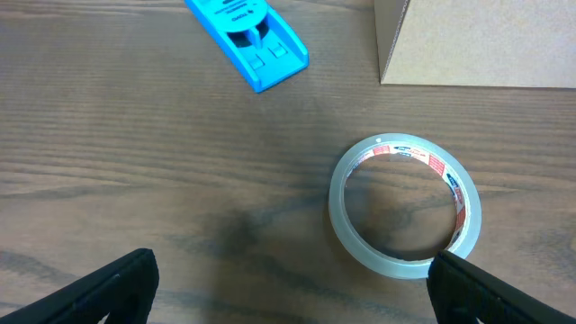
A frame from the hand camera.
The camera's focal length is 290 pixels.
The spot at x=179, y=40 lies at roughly 270 mm from the camera.
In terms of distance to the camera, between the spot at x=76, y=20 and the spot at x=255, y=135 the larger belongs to the spot at x=76, y=20.
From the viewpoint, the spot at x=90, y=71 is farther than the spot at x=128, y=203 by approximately 56 mm.
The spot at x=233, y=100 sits 236 mm from the camera.
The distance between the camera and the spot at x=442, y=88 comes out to 230 mm.
